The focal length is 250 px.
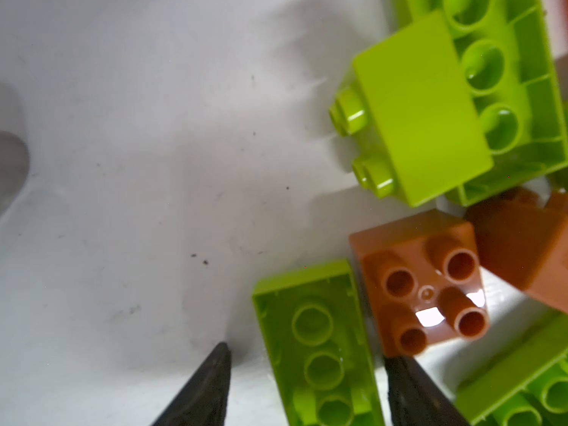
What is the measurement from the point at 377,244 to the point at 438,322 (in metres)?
0.027

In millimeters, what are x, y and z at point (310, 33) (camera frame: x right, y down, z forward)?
(8, -51, 76)

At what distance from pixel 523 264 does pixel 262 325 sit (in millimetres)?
72

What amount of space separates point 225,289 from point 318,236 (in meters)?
0.038

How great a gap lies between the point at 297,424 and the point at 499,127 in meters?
0.110

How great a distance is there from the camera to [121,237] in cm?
9.4

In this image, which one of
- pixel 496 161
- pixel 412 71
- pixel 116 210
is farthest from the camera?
pixel 116 210

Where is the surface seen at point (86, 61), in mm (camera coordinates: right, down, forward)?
(-60, -44, 84)

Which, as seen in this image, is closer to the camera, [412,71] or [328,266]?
[412,71]

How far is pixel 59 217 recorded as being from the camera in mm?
95

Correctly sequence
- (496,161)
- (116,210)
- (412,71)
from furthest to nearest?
(116,210)
(496,161)
(412,71)

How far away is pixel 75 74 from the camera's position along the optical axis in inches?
3.35

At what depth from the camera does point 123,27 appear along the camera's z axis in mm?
81

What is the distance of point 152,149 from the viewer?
88mm

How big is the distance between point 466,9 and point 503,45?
0.049 ft

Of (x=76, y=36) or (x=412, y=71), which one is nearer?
(x=412, y=71)

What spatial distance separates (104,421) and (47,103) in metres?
0.111

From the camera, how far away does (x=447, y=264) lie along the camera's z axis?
0.063m

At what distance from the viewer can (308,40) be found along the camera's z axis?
0.251ft

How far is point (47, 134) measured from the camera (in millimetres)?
90

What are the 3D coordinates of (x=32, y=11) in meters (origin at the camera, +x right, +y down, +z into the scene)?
(-0.074, -0.056, 0.083)

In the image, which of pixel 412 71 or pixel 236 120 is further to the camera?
pixel 236 120

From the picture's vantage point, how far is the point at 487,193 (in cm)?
6.8
